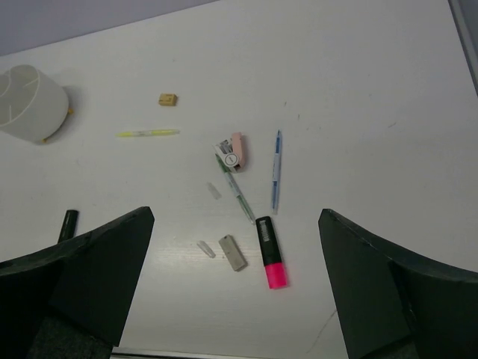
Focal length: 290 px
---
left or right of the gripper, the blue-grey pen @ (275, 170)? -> Right.
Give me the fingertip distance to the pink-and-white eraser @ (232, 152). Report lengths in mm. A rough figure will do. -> 351 mm.
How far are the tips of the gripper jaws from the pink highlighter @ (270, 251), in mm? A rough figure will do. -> 299 mm.
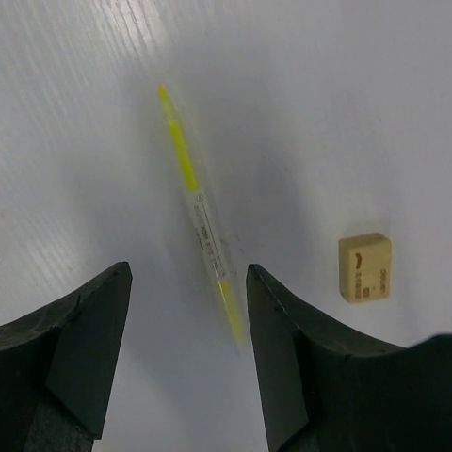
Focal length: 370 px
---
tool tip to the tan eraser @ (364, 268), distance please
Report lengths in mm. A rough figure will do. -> 93 mm.
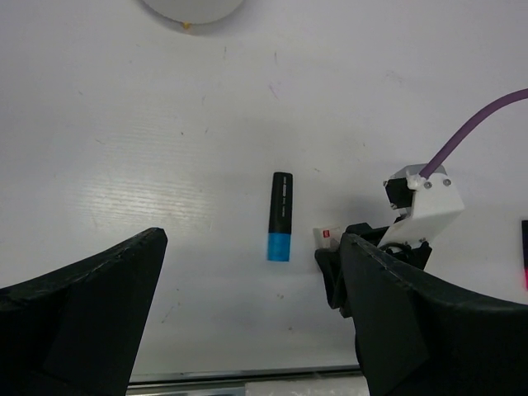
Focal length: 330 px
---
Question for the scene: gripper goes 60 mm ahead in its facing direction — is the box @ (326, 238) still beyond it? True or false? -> True.
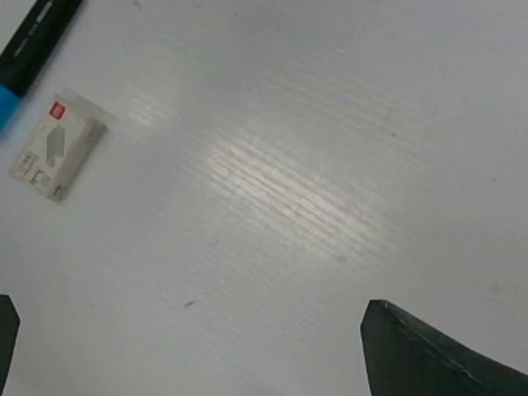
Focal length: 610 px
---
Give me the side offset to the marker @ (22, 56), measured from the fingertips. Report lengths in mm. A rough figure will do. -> 107 mm left.
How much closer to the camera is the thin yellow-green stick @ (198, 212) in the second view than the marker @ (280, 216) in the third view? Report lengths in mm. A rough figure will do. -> 202 mm.
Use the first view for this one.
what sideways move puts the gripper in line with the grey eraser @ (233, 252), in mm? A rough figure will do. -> 14 mm left.
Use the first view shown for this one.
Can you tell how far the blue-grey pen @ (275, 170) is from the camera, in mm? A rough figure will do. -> 484 mm.
